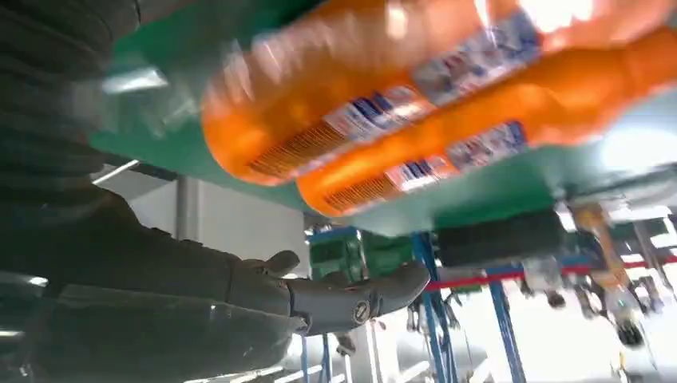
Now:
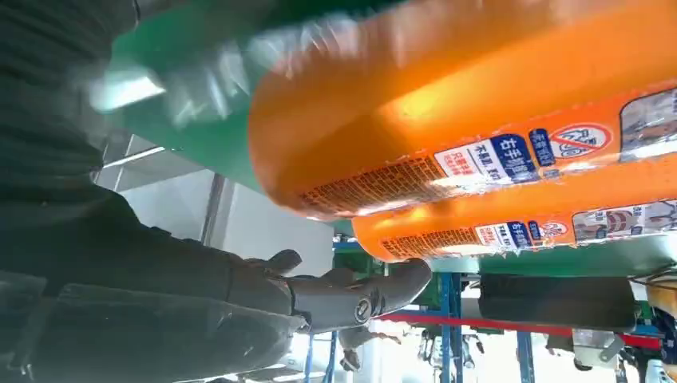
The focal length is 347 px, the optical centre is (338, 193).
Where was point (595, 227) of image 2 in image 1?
[467, 158]
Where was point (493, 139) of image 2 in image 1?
[359, 106]
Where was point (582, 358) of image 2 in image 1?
[535, 286]
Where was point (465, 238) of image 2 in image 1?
[384, 183]
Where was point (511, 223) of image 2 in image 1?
[411, 166]
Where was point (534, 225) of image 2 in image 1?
[427, 164]
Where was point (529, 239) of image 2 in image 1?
[428, 176]
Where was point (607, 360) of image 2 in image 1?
[553, 282]
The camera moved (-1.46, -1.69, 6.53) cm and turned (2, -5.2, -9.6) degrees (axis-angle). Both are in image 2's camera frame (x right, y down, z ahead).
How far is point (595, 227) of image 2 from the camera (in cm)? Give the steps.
Match in image 1: (467, 158)
Lens distortion: small
With the camera's turn undone = (467, 158) rotated by (-2, 5.2, 9.6) degrees = (507, 195)
Shift in x = 507 - 595 = -88 px
Pixels from centre = 507 - 338 = 169 px
Depth = (focal length · move right - pixels from centre · move ahead) / shift = (347 · (-1.46) - 169 · 6.53) / (-88) = (-506.62 - 1103.57) / (-88) = -1610.19 / (-88) = 18.3 cm
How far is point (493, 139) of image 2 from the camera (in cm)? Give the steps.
Match in image 1: (359, 106)
Lens distortion: small
With the camera's turn undone = (359, 106) rotated by (-2, 5.2, 9.6) degrees = (404, 125)
Shift in x = 404 - 493 = -89 px
Pixels from centre = 404 - 338 = 66 px
Depth = (focal length · move right - pixels from centre · move ahead) / shift = (347 · (-1.46) - 66 · 6.53) / (-89) = (-506.62 - 430.98) / (-89) = -937.6 / (-89) = 10.5 cm
